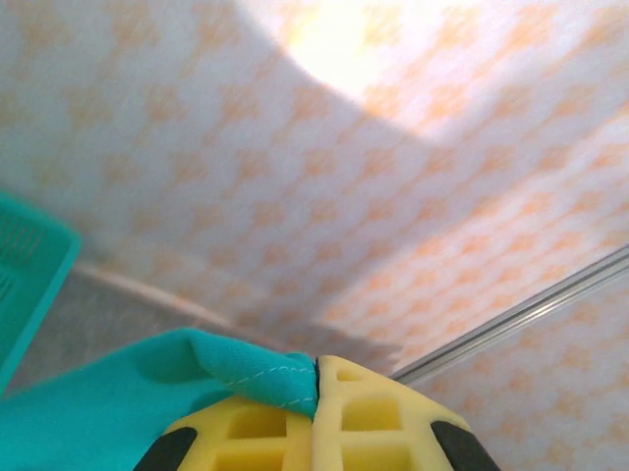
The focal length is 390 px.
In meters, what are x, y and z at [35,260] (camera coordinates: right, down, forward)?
(-0.399, 0.035, 0.558)

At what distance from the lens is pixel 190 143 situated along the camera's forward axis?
52.6 cm

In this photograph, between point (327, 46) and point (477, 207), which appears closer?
point (327, 46)

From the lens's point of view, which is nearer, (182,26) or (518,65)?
(182,26)

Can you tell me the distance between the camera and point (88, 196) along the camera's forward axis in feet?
1.860

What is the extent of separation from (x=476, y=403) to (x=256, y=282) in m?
0.584

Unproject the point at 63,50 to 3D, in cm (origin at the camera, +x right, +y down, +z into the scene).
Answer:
(-27.8, -21.1, 43.3)

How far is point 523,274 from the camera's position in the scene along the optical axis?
803mm

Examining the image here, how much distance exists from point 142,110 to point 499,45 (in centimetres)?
45.7

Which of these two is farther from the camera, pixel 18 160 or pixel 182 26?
pixel 18 160

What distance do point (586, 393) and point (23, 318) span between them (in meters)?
0.942

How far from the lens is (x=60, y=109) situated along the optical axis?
477 millimetres

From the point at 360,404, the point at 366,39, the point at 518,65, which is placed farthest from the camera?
the point at 518,65

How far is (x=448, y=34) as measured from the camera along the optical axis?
464mm

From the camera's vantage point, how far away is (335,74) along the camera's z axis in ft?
1.585

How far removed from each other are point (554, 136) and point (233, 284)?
58.8cm

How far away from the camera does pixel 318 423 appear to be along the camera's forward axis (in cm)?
6.4

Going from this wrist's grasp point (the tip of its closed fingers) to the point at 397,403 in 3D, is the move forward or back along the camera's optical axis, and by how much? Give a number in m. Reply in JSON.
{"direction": "back", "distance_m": 0.024}

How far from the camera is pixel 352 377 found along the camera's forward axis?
8.2 centimetres

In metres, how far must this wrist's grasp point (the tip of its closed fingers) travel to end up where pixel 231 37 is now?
0.446

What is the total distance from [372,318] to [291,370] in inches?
31.90

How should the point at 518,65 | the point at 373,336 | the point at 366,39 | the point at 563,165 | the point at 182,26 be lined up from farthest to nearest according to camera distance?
the point at 373,336 → the point at 563,165 → the point at 518,65 → the point at 366,39 → the point at 182,26

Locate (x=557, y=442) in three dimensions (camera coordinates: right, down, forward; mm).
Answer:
(474, 394, 732)

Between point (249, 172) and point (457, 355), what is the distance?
0.707m

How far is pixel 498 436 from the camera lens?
0.809 m

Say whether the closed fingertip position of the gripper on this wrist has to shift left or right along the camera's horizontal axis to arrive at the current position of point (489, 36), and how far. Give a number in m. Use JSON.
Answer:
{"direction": "right", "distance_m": 0.220}

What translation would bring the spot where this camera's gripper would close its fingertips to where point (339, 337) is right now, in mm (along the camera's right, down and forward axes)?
(68, 199, 802)
